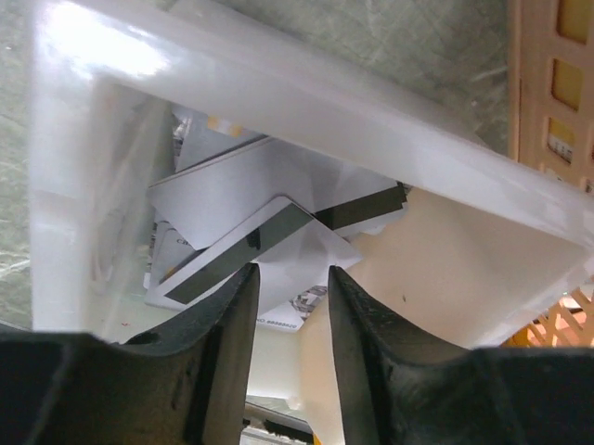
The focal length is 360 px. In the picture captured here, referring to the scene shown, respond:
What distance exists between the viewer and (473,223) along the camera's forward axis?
0.11 meters

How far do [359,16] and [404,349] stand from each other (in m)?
0.10

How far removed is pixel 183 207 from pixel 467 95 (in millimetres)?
117

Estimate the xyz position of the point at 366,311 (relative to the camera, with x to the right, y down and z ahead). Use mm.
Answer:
(18, 22, 91)

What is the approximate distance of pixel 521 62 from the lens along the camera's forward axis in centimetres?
12.5

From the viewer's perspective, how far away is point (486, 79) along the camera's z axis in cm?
13.5

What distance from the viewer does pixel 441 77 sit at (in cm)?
13.3

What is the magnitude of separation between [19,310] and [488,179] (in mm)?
233

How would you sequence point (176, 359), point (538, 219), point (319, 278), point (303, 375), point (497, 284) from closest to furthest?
point (176, 359) < point (538, 219) < point (497, 284) < point (319, 278) < point (303, 375)

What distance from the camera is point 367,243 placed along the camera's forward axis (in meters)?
0.16

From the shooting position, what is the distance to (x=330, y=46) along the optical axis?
0.402 ft

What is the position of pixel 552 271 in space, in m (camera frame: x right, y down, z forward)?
(0.064, 0.012, 0.090)

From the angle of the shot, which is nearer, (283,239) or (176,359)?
(176,359)

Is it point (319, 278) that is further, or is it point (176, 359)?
point (319, 278)

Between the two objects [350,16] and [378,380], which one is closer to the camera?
[378,380]

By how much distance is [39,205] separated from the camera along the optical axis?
63 millimetres

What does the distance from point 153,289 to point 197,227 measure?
4.6cm

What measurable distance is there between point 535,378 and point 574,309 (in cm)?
16.2

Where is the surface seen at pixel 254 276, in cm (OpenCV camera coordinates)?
(-1.5, 1.9, 13.1)

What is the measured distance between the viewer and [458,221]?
12.0cm

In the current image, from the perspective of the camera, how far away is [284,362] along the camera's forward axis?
200 mm

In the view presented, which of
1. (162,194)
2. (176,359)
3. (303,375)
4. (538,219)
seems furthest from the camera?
(303,375)
